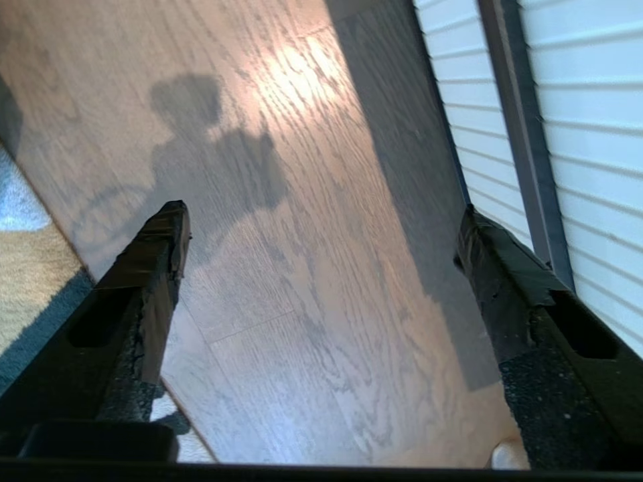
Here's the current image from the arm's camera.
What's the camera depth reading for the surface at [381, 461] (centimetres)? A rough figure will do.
The surface at [381, 461] has a depth from the camera of 69 centimetres.
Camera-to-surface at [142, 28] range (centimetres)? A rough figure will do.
Relative to the camera, the surface at [142, 28] sits at a depth of 45 centimetres.
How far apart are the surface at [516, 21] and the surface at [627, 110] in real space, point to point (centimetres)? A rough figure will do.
The segment joining the surface at [516, 21] and the surface at [627, 110] has a length of 8 centimetres.
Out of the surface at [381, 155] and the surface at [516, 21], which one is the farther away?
Of the surface at [381, 155] and the surface at [516, 21], the more remote from the camera is the surface at [381, 155].
